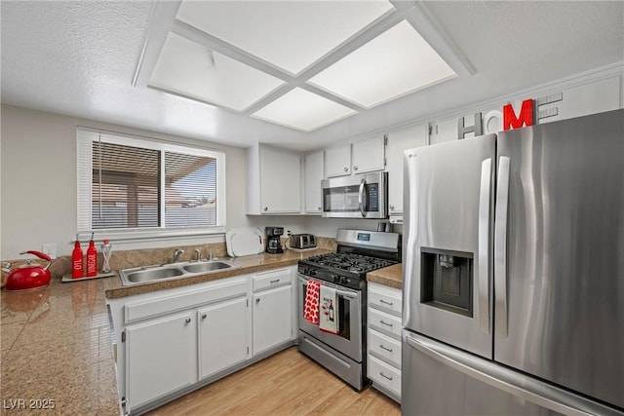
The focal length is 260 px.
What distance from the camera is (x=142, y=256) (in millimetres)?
2346

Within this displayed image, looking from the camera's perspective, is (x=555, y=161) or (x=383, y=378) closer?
(x=555, y=161)

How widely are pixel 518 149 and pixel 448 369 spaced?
1.15 metres

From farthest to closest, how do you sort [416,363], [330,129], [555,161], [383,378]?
1. [330,129]
2. [383,378]
3. [416,363]
4. [555,161]

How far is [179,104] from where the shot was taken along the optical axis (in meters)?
1.80

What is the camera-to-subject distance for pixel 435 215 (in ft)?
4.67

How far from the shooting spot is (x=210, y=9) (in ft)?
3.13

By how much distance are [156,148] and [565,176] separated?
117 inches

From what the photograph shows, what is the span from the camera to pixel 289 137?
2668mm

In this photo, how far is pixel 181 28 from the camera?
3.43ft

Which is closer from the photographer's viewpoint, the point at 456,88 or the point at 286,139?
the point at 456,88

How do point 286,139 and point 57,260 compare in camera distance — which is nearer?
point 57,260

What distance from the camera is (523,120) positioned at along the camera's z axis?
1.28 meters

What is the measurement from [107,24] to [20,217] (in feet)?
5.69

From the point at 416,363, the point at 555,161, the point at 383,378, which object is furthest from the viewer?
the point at 383,378

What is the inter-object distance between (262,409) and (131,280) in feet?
4.86

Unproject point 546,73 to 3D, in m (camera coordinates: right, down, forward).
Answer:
(1.30, -0.75, 1.43)

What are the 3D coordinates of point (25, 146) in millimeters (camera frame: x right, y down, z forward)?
(-2103, -451, 1885)

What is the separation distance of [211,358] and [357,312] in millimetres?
1253

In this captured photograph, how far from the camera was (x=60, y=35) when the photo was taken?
3.59 feet

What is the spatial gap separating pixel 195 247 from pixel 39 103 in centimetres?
160

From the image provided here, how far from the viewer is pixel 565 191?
103 centimetres

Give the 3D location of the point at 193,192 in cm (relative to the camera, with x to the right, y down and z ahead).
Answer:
(-127, -17, 275)
